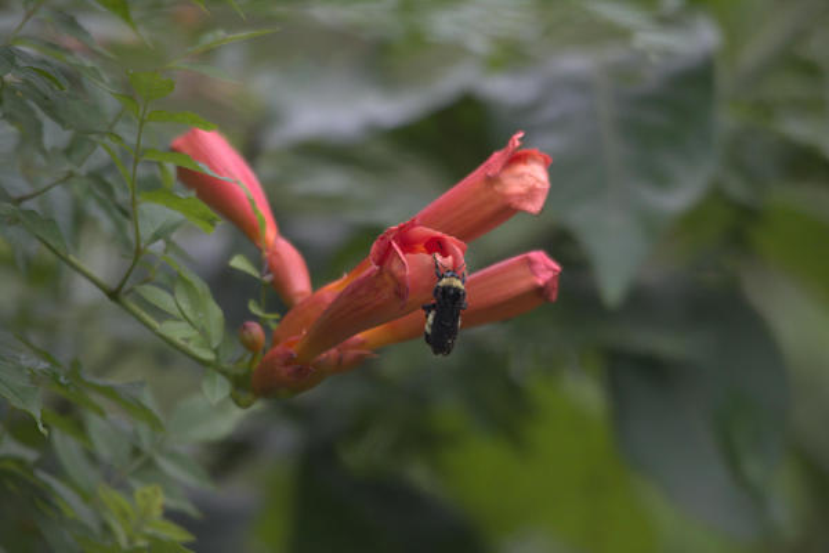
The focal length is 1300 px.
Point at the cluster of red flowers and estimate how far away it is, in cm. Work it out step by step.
Position in the image: (386, 267)
Edges: (270, 270), (554, 261)
Size in pixels = √((554 − 270)² + (270 − 261)²) = 284 px
Real size ≈ 5.5 cm
Depth = focal length × real size ÷ size in pixels = 1300 × 5.5 ÷ 284 = 25.2 cm
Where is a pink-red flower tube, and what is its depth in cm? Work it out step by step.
Position in the image: (455, 214)
Edges: (272, 342), (549, 156)
Size in pixels = √((549 − 272)² + (342 − 156)²) = 334 px
Real size ≈ 6.4 cm
Depth = focal length × real size ÷ size in pixels = 1300 × 6.4 ÷ 334 = 24.9 cm
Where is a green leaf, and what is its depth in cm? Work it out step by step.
Position in the image: (623, 147)
Edges: (604, 299), (673, 28)
Size in pixels = √((673 − 604)² + (299 − 28)²) = 280 px
Real size ≈ 9.3 cm
Depth = focal length × real size ÷ size in pixels = 1300 × 9.3 ÷ 280 = 43.2 cm
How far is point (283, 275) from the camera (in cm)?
27.1
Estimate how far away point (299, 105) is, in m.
0.470
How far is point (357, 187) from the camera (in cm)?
45.9
